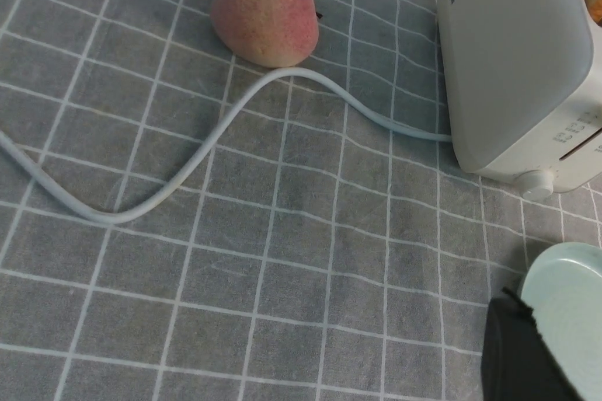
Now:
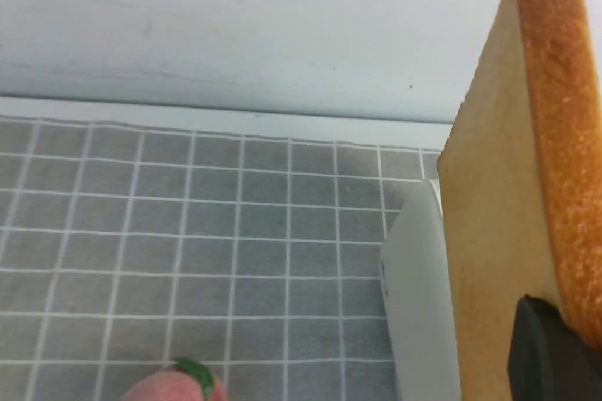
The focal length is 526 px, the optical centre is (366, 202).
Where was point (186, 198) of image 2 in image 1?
out of view
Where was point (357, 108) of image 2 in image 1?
out of view
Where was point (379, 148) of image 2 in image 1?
out of view
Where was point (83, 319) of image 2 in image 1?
out of view
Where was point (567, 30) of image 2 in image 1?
out of view
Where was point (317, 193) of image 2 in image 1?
out of view
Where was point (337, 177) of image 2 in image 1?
out of view
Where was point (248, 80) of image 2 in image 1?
out of view
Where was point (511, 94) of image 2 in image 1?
out of view
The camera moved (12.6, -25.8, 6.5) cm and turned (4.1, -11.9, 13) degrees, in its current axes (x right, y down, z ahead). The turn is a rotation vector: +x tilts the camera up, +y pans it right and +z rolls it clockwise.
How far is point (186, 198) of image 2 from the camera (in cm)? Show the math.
Match in image 1: out of view, so can't triangulate
Estimated depth: about 49.1 cm
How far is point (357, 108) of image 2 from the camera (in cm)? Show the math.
Match in image 1: out of view, so can't triangulate
Estimated depth: about 62.5 cm
